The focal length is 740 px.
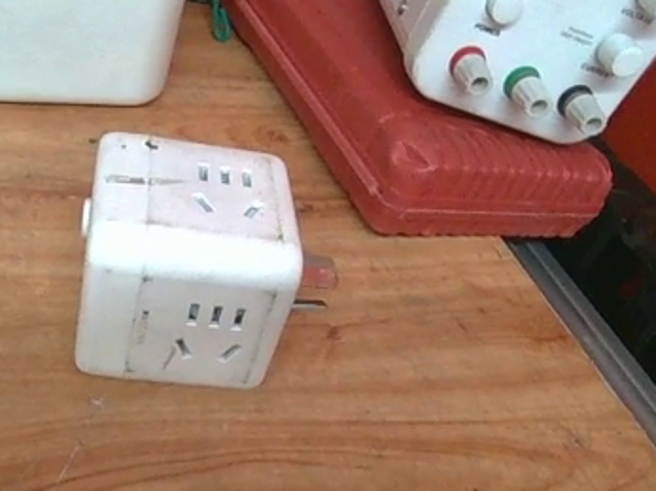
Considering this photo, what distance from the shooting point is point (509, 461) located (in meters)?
0.241

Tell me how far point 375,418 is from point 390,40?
7.81 inches

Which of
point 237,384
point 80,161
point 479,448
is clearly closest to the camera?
point 237,384

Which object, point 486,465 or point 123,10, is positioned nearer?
point 486,465

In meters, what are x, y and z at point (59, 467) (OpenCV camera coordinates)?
(-0.072, 0.060, 0.187)

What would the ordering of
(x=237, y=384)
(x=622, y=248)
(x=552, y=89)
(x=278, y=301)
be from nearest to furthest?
(x=278, y=301) → (x=237, y=384) → (x=552, y=89) → (x=622, y=248)

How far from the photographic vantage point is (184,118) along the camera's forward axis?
341 mm

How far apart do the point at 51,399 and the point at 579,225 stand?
251 millimetres

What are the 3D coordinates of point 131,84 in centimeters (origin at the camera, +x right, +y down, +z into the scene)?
(-8.7, -7.1, 32.0)

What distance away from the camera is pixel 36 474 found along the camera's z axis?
0.183m

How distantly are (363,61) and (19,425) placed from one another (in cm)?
21.9

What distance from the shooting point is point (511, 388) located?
10.58 inches

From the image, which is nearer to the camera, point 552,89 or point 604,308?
point 552,89

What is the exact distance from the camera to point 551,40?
0.301m

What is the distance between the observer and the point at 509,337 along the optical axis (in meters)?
0.290

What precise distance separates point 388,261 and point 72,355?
13.6 centimetres

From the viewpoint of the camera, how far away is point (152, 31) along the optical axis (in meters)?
0.306

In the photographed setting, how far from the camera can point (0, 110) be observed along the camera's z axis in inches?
11.90

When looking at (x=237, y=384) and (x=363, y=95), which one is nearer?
(x=237, y=384)

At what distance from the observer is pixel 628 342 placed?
34.5cm

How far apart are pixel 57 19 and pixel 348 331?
16.6cm

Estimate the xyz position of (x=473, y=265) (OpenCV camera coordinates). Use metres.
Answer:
(0.060, 0.009, 0.320)

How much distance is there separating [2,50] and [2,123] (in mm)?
30
